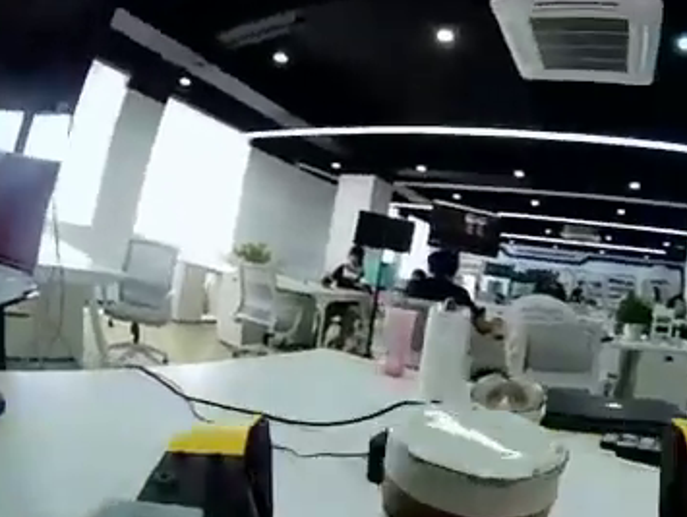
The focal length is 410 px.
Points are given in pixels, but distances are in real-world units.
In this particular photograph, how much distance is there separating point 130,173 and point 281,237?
2.426m

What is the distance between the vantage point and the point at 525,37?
6.884 ft

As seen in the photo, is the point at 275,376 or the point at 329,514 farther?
the point at 275,376

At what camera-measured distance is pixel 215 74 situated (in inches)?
158.57

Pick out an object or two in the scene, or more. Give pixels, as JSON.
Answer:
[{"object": "black cable", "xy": [275, 419]}]

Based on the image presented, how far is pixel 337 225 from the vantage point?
5.900 metres

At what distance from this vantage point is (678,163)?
336.8 centimetres

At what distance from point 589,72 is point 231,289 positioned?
11.707ft

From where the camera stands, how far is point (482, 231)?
119.71 inches

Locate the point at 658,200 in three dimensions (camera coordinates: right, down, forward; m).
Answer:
(3.960, -0.744, 4.038)

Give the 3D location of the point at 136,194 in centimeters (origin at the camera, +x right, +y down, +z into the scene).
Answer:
(-250.6, -69.1, 435.9)

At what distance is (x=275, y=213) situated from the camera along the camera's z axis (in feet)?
19.135

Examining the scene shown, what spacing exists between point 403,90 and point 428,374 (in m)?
3.625

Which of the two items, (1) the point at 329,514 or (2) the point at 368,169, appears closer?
(1) the point at 329,514

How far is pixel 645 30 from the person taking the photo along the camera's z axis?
1.560 metres

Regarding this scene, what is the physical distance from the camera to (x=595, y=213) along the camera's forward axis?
4.549 meters

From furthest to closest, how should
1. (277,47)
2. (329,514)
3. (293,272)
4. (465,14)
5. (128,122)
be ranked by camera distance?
(293,272) → (128,122) → (277,47) → (465,14) → (329,514)

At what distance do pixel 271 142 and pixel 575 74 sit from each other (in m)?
4.267
